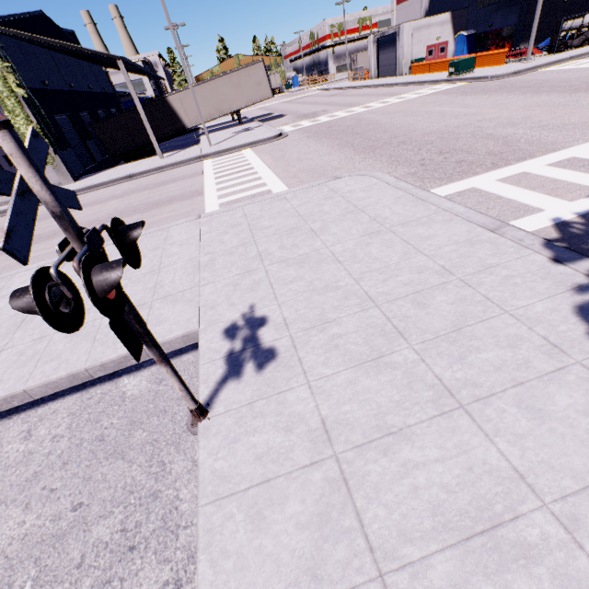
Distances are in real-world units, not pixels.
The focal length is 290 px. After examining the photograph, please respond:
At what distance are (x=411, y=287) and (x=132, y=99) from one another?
2752 inches

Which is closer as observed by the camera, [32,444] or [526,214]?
[32,444]

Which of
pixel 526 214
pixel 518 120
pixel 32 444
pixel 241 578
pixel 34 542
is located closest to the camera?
pixel 241 578

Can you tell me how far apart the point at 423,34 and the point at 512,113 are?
3222 centimetres

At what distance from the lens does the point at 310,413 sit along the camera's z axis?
296 cm

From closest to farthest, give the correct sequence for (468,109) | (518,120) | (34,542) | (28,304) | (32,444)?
(28,304) → (34,542) → (32,444) → (518,120) → (468,109)

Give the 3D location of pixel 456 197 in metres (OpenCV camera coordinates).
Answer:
(3.76, -2.26, 6.86)

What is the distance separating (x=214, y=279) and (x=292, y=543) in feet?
13.8

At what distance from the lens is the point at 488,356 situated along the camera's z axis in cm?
308

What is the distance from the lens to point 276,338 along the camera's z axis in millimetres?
3924

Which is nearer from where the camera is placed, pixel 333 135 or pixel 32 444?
pixel 32 444

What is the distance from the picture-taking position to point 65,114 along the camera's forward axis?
21.1 metres

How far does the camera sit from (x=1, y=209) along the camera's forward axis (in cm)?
1634

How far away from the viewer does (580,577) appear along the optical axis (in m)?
1.77

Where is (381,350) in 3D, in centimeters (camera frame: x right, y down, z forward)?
(101, 65, 342)

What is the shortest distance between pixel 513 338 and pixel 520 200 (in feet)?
14.7

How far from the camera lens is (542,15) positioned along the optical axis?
94.7ft

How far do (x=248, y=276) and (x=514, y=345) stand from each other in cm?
397

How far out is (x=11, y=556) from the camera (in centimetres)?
274

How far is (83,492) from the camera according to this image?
3.16 meters

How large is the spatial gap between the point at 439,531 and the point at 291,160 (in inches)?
532

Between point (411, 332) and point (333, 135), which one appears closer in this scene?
point (411, 332)

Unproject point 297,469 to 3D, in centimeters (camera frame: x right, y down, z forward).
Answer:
(3, 153, 257)
